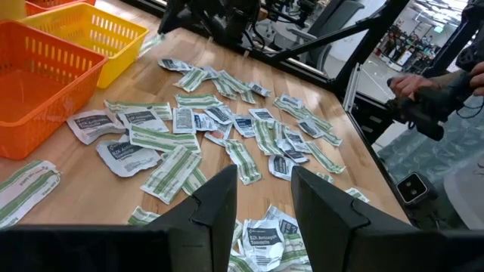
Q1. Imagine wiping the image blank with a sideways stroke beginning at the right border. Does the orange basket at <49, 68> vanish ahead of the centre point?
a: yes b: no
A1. b

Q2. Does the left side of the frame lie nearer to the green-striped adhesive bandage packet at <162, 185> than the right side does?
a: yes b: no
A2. a

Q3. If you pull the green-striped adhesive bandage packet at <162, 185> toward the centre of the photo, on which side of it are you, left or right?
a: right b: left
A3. a

